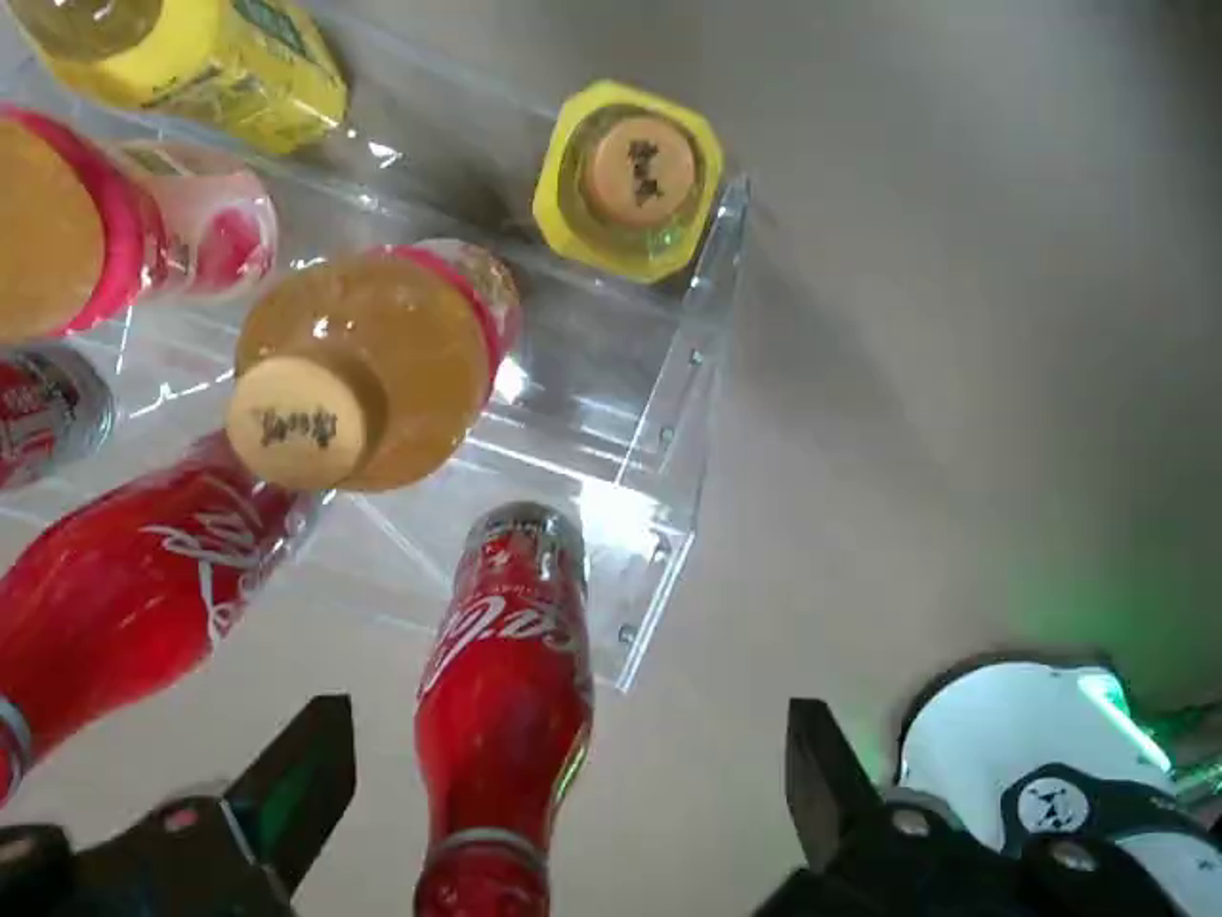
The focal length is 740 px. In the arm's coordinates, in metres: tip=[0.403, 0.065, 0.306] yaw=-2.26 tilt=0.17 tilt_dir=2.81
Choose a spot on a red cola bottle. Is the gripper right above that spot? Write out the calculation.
Red cola bottle: at (503, 707)
Spot straight below the gripper: (577, 408)
Gap right in the image ≈ -0.019 m
Gap up in the image ≈ -0.019 m
Image right, in the arm's axes = (cos(yaw), sin(yaw)) = (cos(-2.26), sin(-2.26)) = (-0.636, -0.772)
Image up, in the arm's axes = (-sin(yaw), cos(yaw)) = (0.772, -0.636)
Move = gap right * image right + gap up * image up = -0.019 * (-0.636, -0.772) + (-0.019) * (0.772, -0.636) = (-0.003, 0.027) m
New position = tip + move = (0.403, 0.065) + (-0.003, 0.027) = (0.400, 0.092) m
Length of the move = sqrt((-0.003)^2 + 0.027^2) = 0.027 m
Lined up (within 0.02 m)? 0.027 >= 0.02, so no
